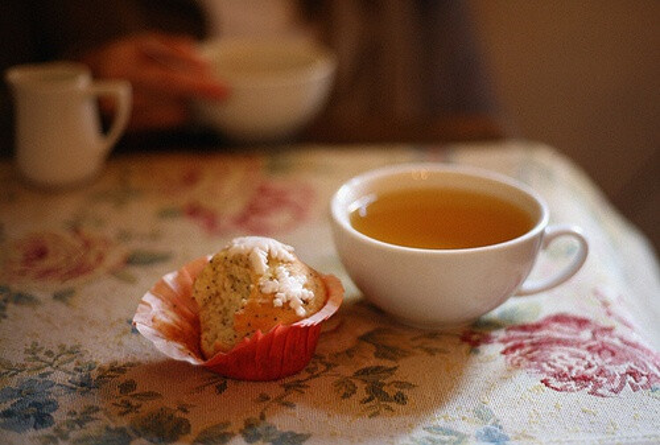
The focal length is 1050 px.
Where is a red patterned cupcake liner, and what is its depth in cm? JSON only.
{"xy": [250, 354], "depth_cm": 47.1}
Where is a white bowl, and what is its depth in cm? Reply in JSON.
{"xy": [267, 87], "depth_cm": 74.1}
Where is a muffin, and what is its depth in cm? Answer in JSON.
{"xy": [242, 310], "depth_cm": 47.6}
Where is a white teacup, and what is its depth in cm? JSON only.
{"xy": [446, 270], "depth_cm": 49.6}
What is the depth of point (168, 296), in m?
0.513
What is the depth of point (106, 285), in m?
0.565
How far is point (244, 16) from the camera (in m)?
0.991
